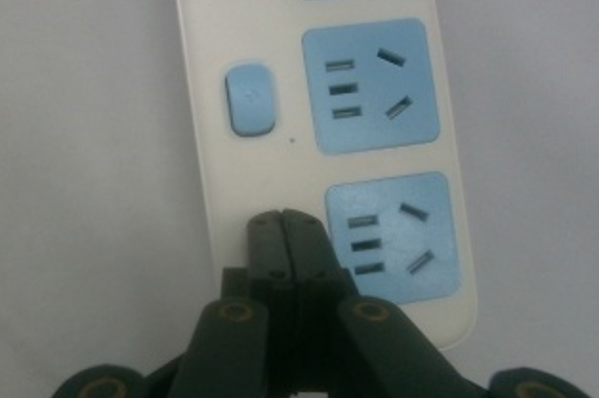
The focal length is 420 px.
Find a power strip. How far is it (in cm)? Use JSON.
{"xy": [323, 126], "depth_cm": 10.9}
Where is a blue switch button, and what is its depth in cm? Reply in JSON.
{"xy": [248, 80], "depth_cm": 10.7}
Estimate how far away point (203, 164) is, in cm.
10.8
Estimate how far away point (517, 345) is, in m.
0.143
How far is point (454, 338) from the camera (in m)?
0.111
